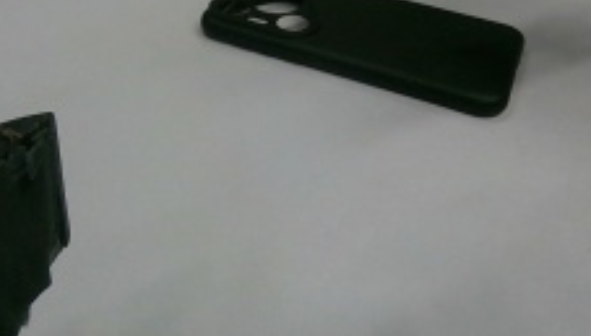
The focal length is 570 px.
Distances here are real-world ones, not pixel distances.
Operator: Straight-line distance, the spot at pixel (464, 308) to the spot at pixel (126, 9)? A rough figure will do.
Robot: I get 24 cm.
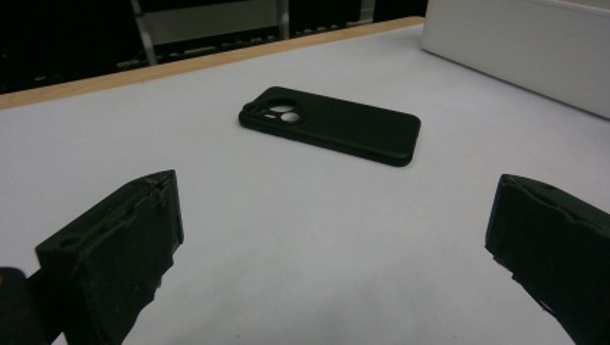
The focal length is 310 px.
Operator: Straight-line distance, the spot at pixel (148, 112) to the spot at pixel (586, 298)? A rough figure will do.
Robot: I get 34 cm.
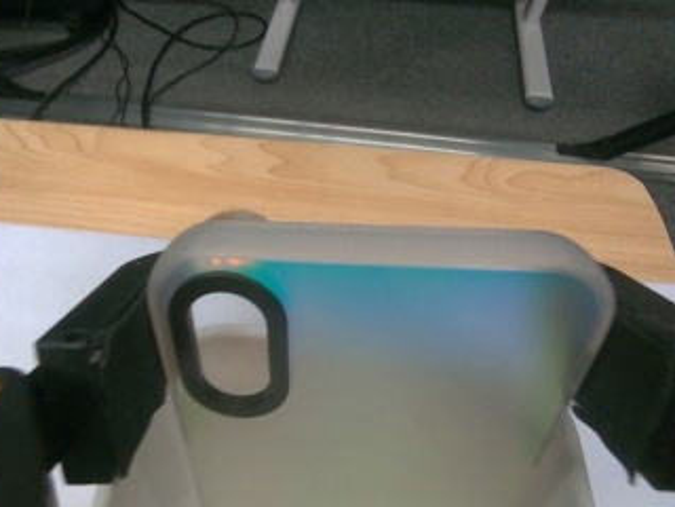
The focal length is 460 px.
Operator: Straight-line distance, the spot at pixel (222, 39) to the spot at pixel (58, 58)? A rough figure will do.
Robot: I get 48 cm.
